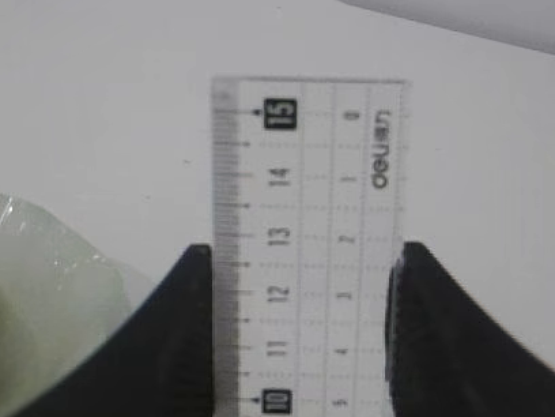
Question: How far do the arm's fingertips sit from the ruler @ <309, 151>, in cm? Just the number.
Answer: 2

